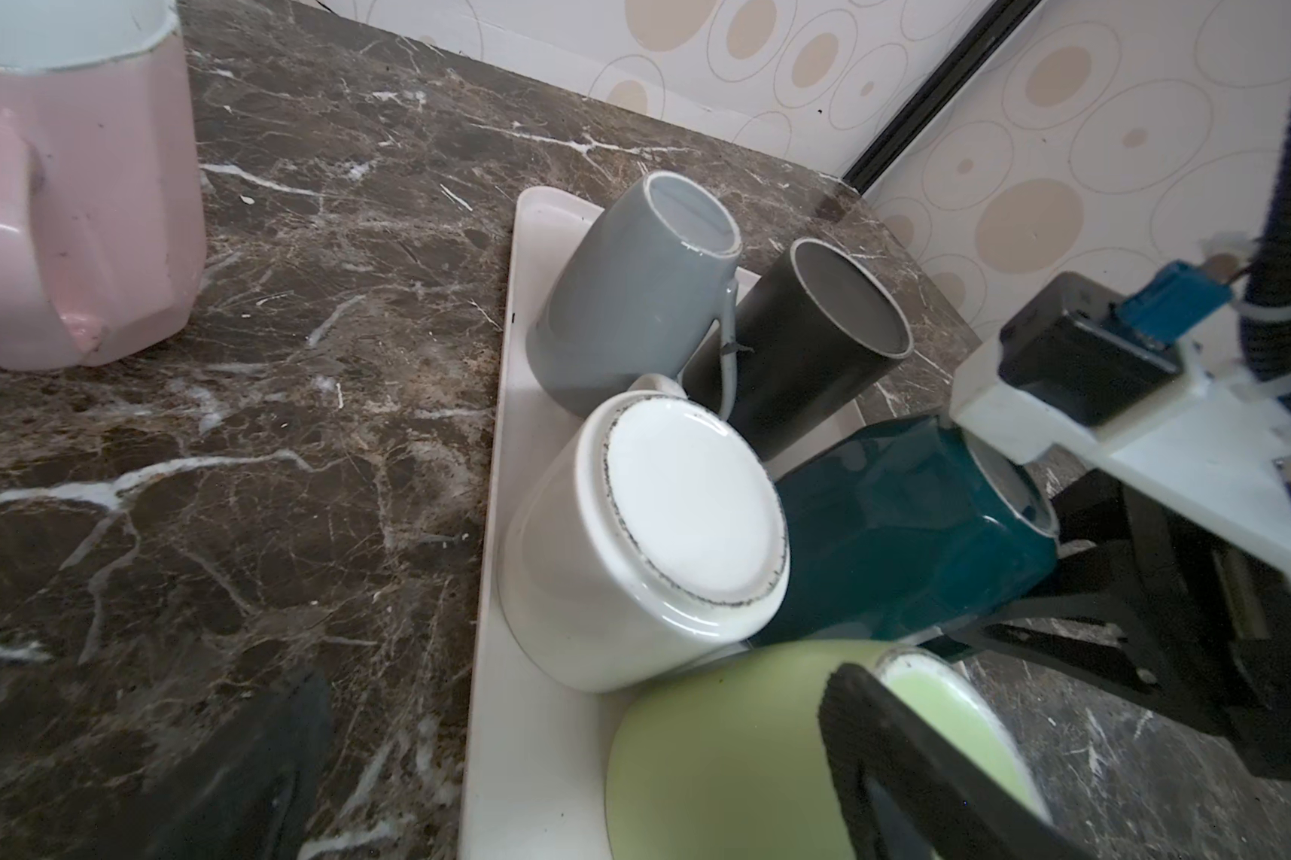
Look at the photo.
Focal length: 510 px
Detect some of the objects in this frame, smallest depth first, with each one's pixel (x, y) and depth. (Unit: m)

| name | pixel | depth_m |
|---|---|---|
| light green mug | [728, 760] | 0.139 |
| white mug | [655, 542] | 0.146 |
| white tray | [538, 746] | 0.180 |
| dark teal mug | [901, 528] | 0.187 |
| gray mug | [650, 277] | 0.214 |
| black cup | [817, 329] | 0.241 |

